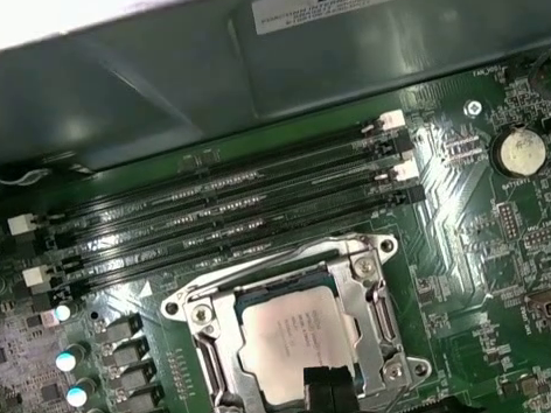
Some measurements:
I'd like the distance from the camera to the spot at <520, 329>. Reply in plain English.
The spot at <520, 329> sits about 19.7 cm away.
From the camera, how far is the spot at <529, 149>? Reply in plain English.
That's 18.9 cm.
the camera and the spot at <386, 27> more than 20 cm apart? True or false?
false
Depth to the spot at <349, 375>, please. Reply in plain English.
Estimated at 14.5 cm.
